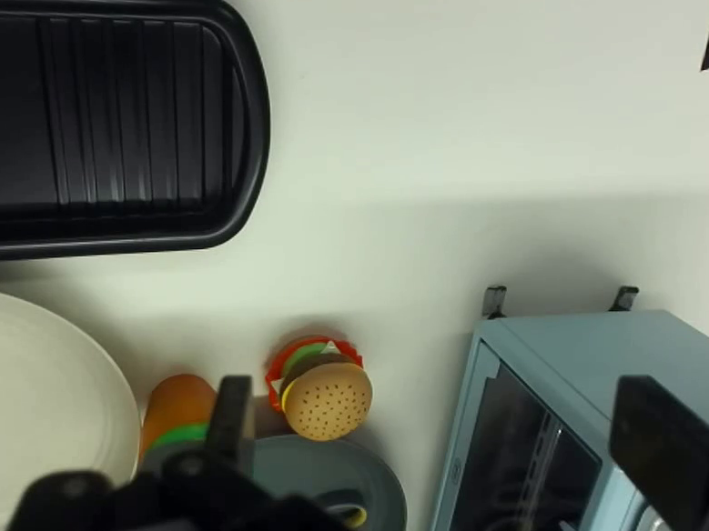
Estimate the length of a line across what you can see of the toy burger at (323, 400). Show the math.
Actual span ≈ 8.0 cm
Edges: (300, 338), (337, 438)
Apparent span = sqrt((337 - 300)^2 + (438 - 338)^2) = 107 px
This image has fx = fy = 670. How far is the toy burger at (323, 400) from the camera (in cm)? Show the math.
Distance = focal length * actual span / apparent span = 670 * 8.0 / 107 = 50.1 cm
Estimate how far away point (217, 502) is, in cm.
10.5
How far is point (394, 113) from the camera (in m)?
0.46
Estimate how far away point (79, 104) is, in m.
0.40
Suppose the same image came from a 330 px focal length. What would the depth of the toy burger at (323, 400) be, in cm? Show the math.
Distance = focal length * actual span / apparent span = 330 * 8.0 / 107 = 24.7 cm
